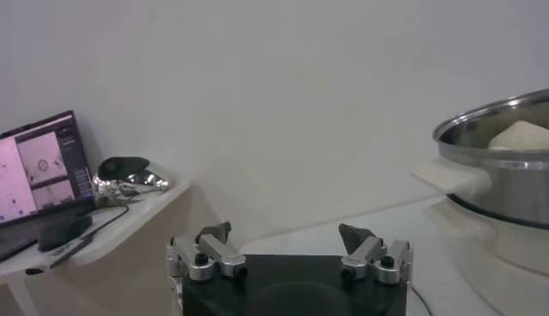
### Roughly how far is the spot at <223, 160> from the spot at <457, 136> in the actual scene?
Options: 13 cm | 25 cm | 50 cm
50 cm

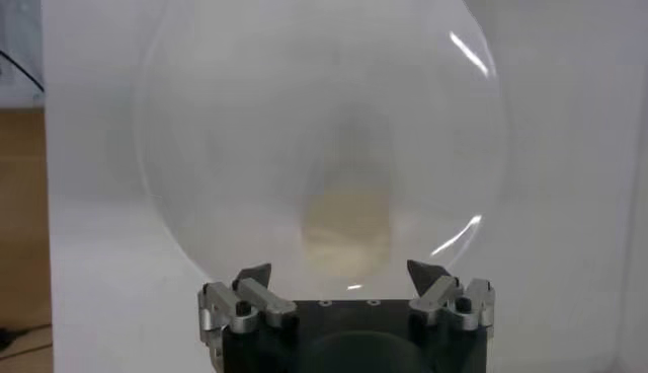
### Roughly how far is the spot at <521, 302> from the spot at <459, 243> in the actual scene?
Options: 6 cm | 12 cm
12 cm

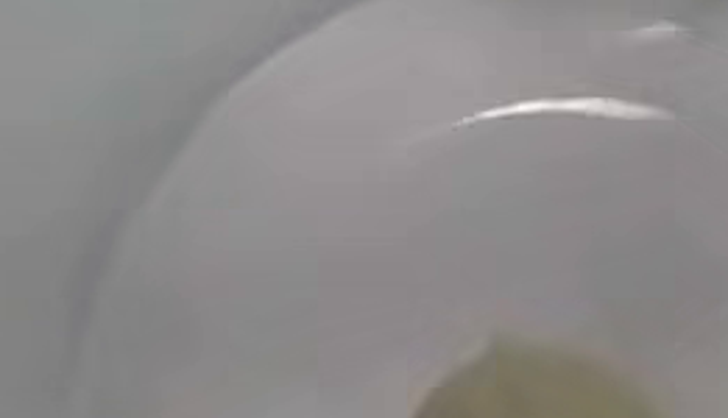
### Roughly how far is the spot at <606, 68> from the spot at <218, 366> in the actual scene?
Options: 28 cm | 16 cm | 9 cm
16 cm

